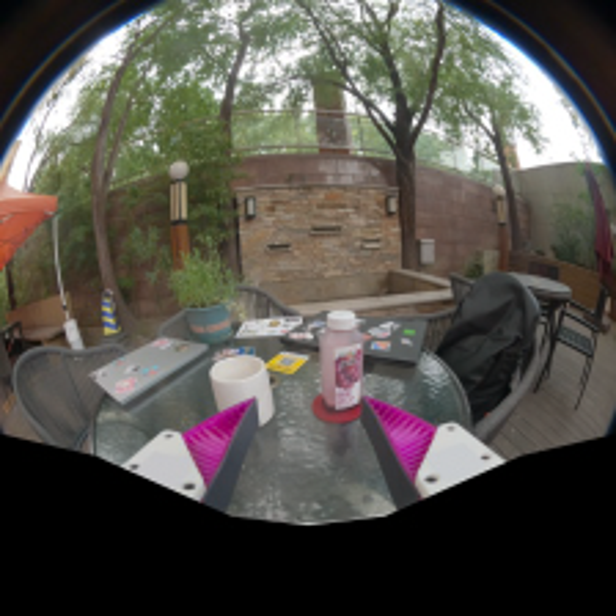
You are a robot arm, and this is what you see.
I need the width of the bottle located at (342,345). Report lengths in centimetres. Just the number.
6.3

I'd like the distance from the camera to the white cap located at (339,320). Report lengths in centimetres. Just the number.
34.7

I need the actual distance from the white cap located at (339,320) to the white cup located at (232,383), not the on-screen one. Report lengths in centimetres. Just the number.
17.7

